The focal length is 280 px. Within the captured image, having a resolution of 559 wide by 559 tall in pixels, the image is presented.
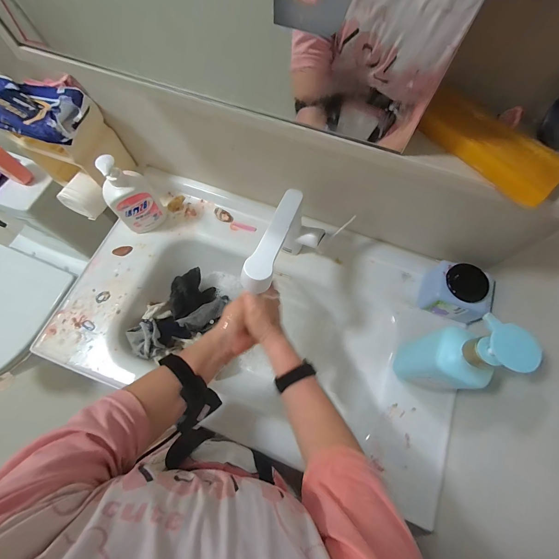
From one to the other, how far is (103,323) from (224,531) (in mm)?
489

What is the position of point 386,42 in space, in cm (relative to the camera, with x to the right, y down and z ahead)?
(20.3, -44.9, 52.8)

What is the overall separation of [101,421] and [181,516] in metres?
0.138

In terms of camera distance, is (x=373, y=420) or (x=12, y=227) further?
(x=12, y=227)

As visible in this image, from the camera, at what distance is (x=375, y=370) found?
0.575 meters

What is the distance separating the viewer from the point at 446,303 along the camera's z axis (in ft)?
1.730

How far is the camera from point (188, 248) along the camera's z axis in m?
0.681

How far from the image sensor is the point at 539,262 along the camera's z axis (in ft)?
1.620

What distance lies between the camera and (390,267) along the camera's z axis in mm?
631

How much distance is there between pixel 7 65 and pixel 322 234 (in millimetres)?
741

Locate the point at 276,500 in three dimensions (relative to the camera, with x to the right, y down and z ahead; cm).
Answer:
(-0.3, 22.3, 28.2)

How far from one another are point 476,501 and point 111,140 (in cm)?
95.4

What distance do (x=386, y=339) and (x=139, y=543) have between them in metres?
0.517

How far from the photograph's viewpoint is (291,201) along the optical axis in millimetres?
448

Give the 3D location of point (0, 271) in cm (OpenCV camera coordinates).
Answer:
(-116.3, -3.2, 116.1)

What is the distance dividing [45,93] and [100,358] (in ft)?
1.719

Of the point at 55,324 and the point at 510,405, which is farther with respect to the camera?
the point at 55,324

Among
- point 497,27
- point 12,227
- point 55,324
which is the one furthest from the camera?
point 12,227

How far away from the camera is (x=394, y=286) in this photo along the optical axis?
622mm

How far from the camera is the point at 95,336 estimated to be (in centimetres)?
57.4

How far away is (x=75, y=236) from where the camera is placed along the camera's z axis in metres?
0.928

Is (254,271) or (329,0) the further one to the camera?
(254,271)

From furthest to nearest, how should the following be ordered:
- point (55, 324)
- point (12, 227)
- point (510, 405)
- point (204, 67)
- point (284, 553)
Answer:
point (12, 227)
point (204, 67)
point (55, 324)
point (510, 405)
point (284, 553)
